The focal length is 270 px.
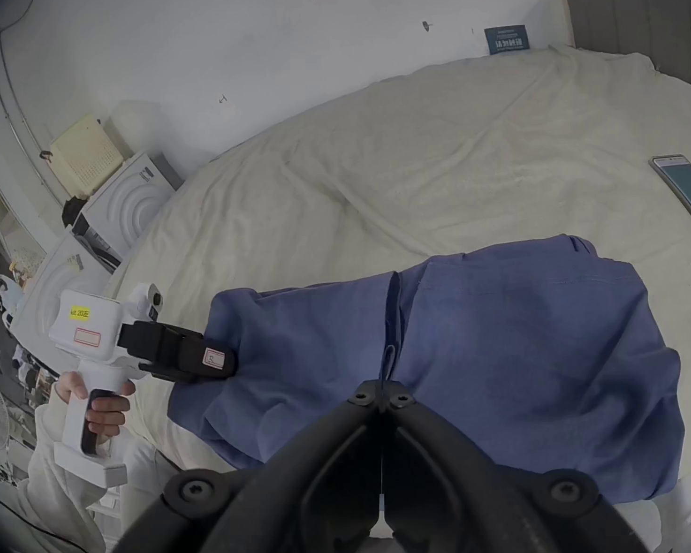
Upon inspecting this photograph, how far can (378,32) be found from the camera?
73.0cm

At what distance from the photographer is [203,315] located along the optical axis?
1.130ft

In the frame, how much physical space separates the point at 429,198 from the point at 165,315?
18.11 inches

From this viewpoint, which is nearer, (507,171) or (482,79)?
(507,171)

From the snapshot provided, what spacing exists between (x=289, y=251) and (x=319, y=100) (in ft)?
3.238

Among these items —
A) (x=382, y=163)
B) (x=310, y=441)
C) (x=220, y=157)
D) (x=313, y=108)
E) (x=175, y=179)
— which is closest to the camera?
(x=310, y=441)

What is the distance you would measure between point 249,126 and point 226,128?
143 millimetres

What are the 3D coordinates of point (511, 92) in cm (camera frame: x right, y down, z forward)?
(30.2, -34.9, 35.4)

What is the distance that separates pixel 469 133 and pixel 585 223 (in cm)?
22.6

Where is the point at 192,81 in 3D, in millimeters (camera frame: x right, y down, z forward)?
(-813, -952, 967)

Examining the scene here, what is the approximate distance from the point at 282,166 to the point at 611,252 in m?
0.587

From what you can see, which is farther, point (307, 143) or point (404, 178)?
point (307, 143)

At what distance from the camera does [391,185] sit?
0.325 m

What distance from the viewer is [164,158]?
1.367 metres

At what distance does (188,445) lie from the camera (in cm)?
23.3

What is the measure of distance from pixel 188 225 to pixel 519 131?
0.748m

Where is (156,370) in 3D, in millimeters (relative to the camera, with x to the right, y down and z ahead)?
(-186, 91, 210)

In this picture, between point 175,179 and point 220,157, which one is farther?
point 175,179

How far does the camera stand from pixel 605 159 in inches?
7.21

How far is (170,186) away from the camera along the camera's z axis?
4.464 feet

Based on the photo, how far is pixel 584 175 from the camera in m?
0.191

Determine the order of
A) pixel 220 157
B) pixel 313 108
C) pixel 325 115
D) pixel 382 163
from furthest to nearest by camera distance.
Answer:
pixel 220 157 > pixel 313 108 > pixel 325 115 > pixel 382 163

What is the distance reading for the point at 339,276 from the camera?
0.888 feet
